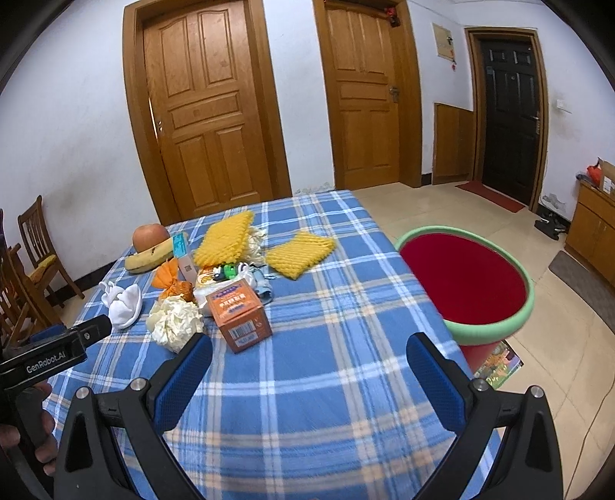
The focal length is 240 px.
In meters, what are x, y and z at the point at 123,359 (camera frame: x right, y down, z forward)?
(-0.220, 0.111, 0.203)

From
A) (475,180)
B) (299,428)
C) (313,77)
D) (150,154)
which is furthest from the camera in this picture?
(475,180)

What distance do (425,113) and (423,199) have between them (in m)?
0.876

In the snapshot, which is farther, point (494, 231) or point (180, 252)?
point (494, 231)

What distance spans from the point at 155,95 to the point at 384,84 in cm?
194.5

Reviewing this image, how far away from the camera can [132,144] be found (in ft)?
3.465

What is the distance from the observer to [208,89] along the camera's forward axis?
48.70 inches

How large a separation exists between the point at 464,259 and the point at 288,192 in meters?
1.479

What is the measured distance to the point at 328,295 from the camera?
0.852 feet

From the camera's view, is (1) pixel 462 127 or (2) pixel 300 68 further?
(1) pixel 462 127

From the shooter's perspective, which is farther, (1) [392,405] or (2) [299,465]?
(1) [392,405]

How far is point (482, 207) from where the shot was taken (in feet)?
5.447

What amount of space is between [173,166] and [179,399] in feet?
6.193

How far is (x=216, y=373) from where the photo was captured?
19.2cm

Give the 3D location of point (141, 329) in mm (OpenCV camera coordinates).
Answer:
(-216, 80, 243)

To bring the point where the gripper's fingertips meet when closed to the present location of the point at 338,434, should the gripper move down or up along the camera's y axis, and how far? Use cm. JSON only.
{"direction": "down", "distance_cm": 8.6}

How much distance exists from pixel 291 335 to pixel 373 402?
0.101 meters

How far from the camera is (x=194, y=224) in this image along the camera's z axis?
0.482m

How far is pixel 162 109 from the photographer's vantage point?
1191mm

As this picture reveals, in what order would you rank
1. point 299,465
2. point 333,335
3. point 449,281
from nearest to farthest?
point 299,465 → point 333,335 → point 449,281

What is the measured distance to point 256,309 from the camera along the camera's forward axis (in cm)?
19.8

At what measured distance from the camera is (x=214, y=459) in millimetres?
125

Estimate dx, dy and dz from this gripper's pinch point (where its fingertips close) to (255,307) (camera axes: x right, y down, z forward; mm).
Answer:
(-46, -2, 69)

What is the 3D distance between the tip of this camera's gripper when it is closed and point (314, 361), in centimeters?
8.1

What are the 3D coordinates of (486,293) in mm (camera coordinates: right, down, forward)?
(351, 52, 367)

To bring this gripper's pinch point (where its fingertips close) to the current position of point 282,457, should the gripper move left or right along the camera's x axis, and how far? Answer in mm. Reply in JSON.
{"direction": "left", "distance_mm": 20}

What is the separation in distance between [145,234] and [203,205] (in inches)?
60.60
